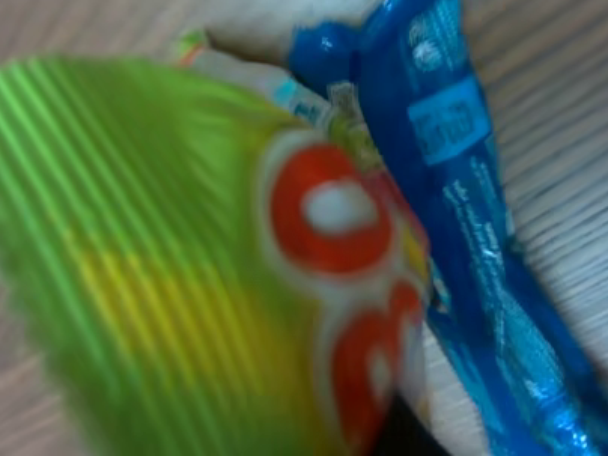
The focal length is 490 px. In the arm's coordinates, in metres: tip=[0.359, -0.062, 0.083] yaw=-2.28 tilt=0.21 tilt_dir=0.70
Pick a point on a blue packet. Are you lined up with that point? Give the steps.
Blue packet: at (392, 63)
Going straight down, the gripper lands at: (363, 182)
Error right in the picture ≈ 0.008 m
Error up in the picture ≈ 0.043 m
Picture right, in the arm's axes = (cos(yaw), sin(yaw)) = (cos(-2.28), sin(-2.28)) = (-0.651, -0.759)
Picture up, in the arm's axes = (-sin(yaw), cos(yaw)) = (0.759, -0.651)
Move = error right × picture right + error up × picture up = 0.008 × (-0.651, -0.759) + 0.043 × (0.759, -0.651) = (0.027, -0.034) m
New position = tip + move = (0.359, -0.062) + (0.027, -0.034) = (0.386, -0.096) m
Distance to move = √(0.027² + (-0.034)²) = 0.043 m
Lined up (within 0.02 m)? 0.043 ≥ 0.02, so no
